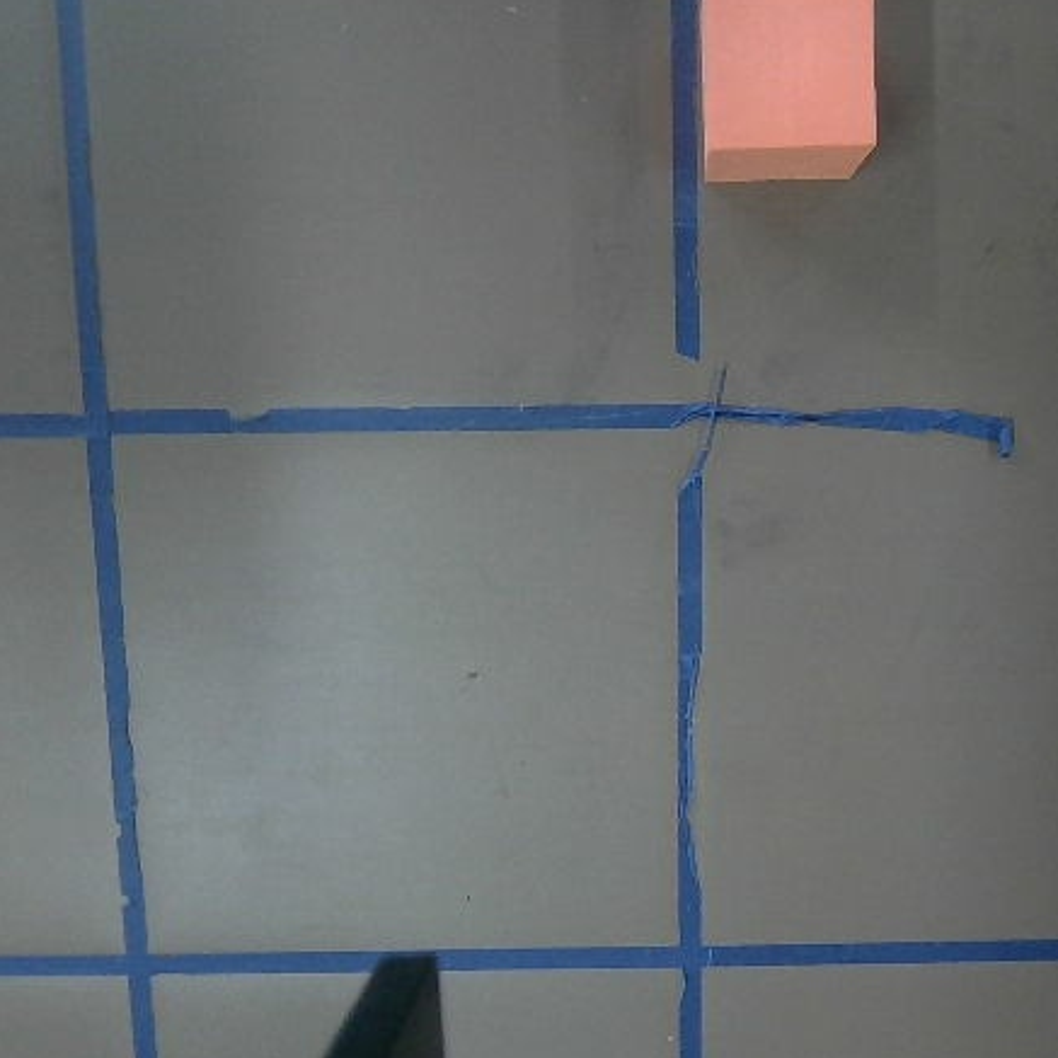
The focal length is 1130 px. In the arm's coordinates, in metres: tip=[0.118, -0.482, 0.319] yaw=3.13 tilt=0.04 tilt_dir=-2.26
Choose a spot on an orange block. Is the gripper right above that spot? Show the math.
Orange block: pixel (788, 47)
Where the gripper would land: (708, 649)
Gap right in the picture: about 0.031 m
Gap up in the picture: about 0.223 m
Picture right, in the arm's axes = (cos(yaw), sin(yaw)) = (cos(3.13), sin(3.13)) = (-1.000, 0.012)
Picture up, in the arm's axes = (-sin(yaw), cos(yaw)) = (-0.012, -1.000)
Move = gap right * picture right + gap up * picture up = 0.031 * (-1.000, 0.012) + 0.223 * (-0.012, -1.000) = (-0.034, -0.223) m
Goal = tip + move = (0.118, -0.482) + (-0.034, -0.223) = (0.084, -0.705) m
Distance to move = sqrt((-0.034)^2 + (-0.223)^2) = 0.226 m
Lined up (within 0.02 m)? 0.226 >= 0.02, so no
